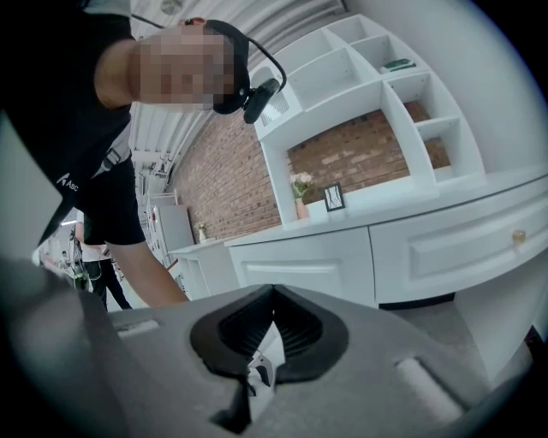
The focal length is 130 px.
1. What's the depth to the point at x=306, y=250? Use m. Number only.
0.25
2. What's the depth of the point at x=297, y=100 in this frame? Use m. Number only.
0.53
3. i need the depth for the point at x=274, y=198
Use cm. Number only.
112
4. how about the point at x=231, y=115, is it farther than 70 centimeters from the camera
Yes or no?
yes
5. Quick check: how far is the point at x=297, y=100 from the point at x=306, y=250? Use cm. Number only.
74
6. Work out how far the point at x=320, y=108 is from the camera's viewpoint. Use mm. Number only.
518
